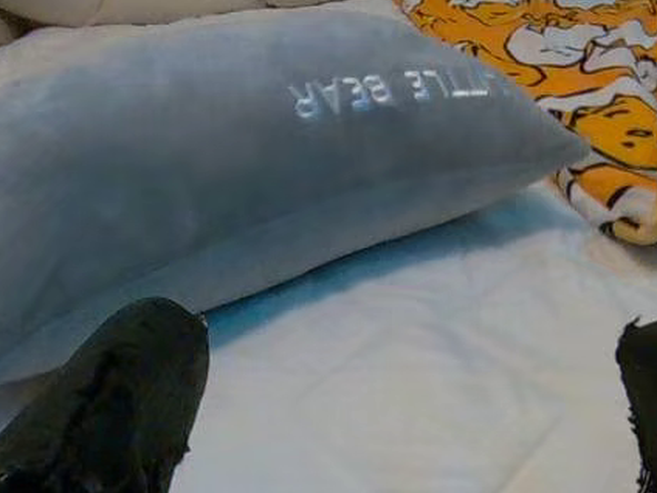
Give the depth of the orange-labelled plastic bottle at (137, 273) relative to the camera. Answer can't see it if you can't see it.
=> can't see it
the surface at (299, 442) or the surface at (192, 338) nearer to camera
=> The surface at (192, 338)
What's the z-distance of the surface at (257, 131) from the camera?
=> 33.0 cm
Find the pillow. Give the pixel, then the depth in centimeters. Answer can't see it if you can't see it.
=> (211, 162), 32.0 cm
